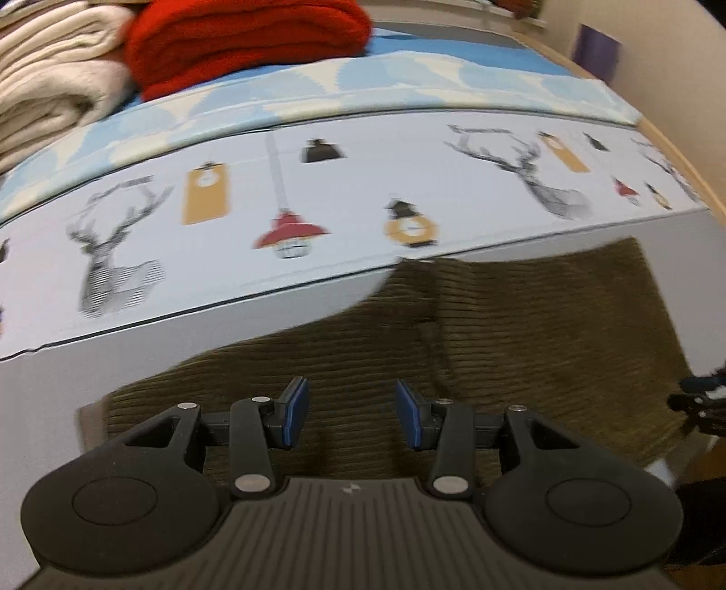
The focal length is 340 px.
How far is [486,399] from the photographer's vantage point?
0.246m

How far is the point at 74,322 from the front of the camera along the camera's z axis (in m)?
0.295

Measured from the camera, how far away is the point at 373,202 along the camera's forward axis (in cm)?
39.8

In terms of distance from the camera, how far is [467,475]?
63 millimetres

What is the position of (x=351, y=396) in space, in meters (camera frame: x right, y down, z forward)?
(-0.002, 0.071, 0.254)

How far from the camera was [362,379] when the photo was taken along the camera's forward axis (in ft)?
0.856

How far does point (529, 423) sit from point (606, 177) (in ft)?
2.123

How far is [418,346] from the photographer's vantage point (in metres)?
0.277

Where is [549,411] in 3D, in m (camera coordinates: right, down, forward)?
(0.165, 0.091, 0.241)

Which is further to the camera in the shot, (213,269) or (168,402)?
(213,269)

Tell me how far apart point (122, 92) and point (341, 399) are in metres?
0.820

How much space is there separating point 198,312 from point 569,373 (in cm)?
35.8

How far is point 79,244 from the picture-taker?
1.169 ft

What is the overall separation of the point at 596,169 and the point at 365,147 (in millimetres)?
449

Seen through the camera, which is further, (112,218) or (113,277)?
(112,218)

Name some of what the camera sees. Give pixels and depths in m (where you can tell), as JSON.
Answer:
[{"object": "folded red blanket", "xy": [245, 41], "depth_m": 0.546}, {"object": "cream blanket", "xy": [49, 73]}]

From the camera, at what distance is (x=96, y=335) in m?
0.290

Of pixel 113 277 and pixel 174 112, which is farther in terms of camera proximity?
pixel 174 112
